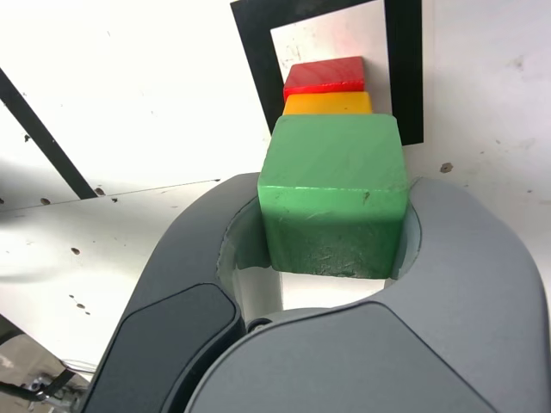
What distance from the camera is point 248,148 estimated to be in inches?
9.42

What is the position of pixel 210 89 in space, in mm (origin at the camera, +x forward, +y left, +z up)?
(216, 40, 75)

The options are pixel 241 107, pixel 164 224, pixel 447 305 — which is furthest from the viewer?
pixel 164 224

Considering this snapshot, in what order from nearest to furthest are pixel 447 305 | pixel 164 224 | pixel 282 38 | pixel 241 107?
1. pixel 447 305
2. pixel 282 38
3. pixel 241 107
4. pixel 164 224

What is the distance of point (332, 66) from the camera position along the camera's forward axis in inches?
7.17

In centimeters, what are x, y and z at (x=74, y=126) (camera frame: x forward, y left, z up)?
(25.1, 14.9, 6.0)

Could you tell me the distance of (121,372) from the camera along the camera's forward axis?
0.061 meters

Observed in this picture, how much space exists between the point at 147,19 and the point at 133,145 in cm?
9.3

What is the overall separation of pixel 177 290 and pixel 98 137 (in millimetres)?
222

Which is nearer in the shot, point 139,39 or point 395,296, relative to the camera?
point 395,296

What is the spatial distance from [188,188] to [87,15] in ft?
0.427

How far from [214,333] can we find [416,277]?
0.042m

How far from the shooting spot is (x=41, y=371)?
2276mm

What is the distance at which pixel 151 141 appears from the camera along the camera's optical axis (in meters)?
0.248

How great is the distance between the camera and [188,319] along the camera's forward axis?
0.226 feet

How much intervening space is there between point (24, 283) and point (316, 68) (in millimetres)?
439

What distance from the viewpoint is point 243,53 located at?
19.8cm

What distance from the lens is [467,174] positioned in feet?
0.740

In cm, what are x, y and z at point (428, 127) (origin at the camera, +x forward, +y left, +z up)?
(20.9, -9.7, 5.0)

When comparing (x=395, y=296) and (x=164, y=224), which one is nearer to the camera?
(x=395, y=296)

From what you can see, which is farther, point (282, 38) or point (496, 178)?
point (496, 178)

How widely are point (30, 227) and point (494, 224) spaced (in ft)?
1.302

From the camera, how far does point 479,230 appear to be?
0.253 ft
